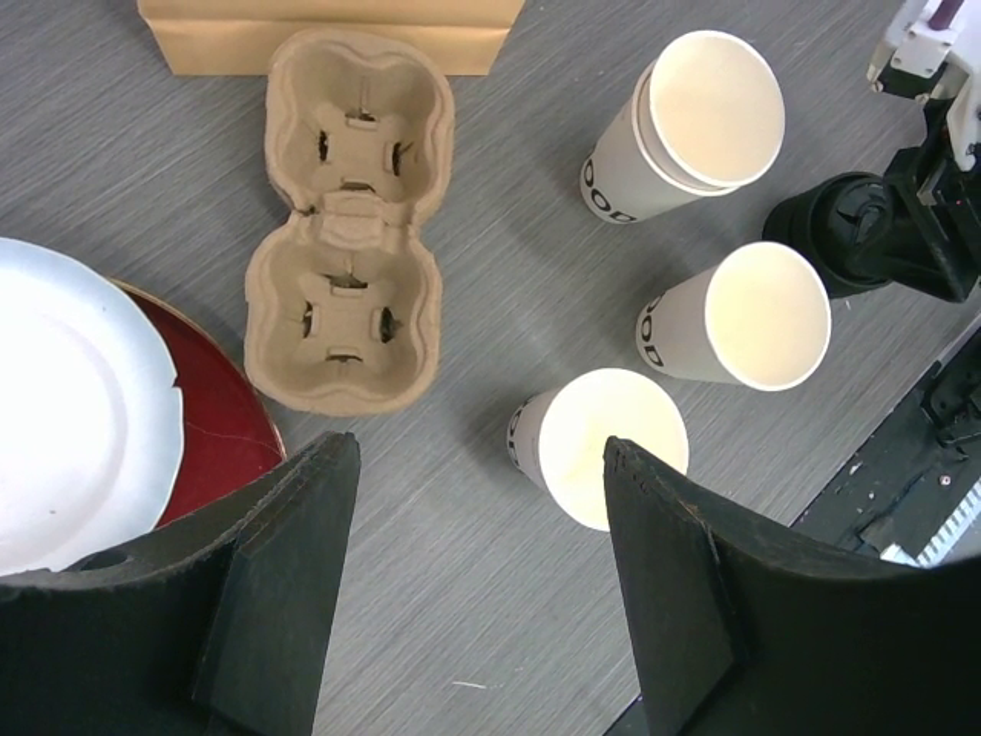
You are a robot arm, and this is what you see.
Figure out whether the white paper plate at pixel <89, 399> lies left or right of the hand. Answer: Left, as far as I can tell.
you're the gripper. is the red plate at pixel <233, 443> less than 0.17m from your fingertips? Answer yes or no. Answer: No.
How far in front of the tool tip does the white paper plate at pixel <89, 399> sit along the gripper's axis, ignoring sideways offset? Answer: That'd be 0.127m.
